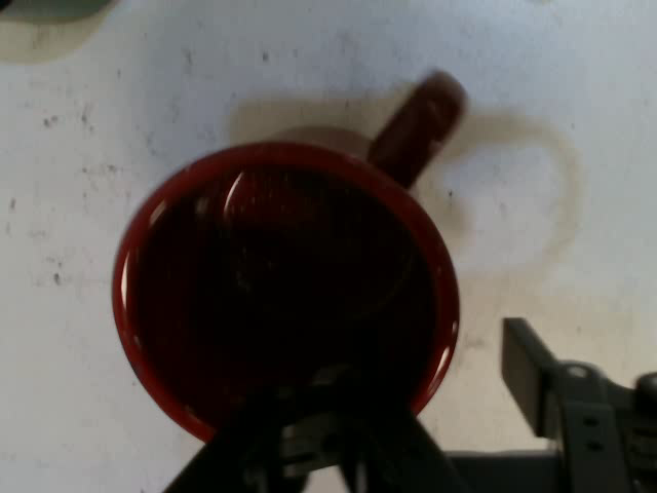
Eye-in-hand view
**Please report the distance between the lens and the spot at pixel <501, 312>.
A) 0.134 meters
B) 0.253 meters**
B

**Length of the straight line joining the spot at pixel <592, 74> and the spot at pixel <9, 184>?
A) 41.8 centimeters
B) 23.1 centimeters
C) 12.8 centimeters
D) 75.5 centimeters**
B

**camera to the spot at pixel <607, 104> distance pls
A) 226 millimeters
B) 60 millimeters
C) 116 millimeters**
A

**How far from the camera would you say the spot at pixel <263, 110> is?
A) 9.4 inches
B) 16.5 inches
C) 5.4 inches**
A

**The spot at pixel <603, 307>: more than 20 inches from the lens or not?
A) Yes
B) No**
B

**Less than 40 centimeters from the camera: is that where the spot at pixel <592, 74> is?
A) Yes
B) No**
A

